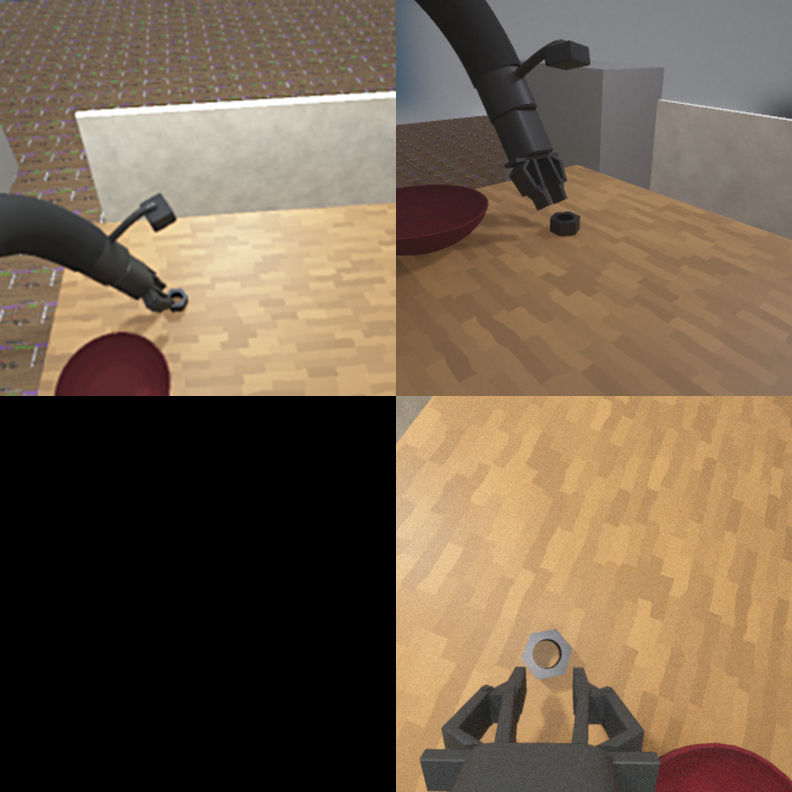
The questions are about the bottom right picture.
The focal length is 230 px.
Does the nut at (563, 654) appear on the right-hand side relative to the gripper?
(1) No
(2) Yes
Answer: (2) Yes
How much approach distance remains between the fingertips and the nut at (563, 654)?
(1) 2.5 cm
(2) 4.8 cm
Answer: (1) 2.5 cm
